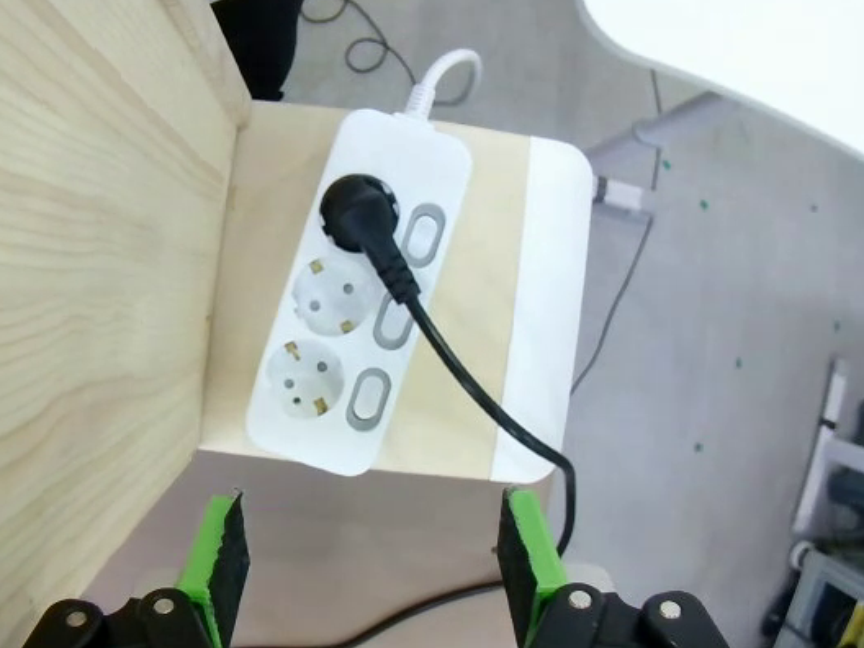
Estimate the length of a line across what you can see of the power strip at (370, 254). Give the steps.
Physical span ~ 18.1 cm
Edge pixels: (301, 460), (416, 118)
Span in the image = sqrt((416 - 301)**2 + (460 - 118)**2) = 361 px
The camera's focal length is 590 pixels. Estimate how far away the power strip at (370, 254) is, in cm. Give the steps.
Distance from the camera = focal length * physical span / span in the image = 590 * 18.1 / 361 = 29.6 cm
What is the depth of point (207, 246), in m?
0.288
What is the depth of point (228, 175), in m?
0.311
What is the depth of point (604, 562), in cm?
136.9
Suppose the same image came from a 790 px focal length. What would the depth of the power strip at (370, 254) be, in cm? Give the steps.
Distance from the camera = focal length * physical span / span in the image = 790 * 18.1 / 361 = 39.6 cm
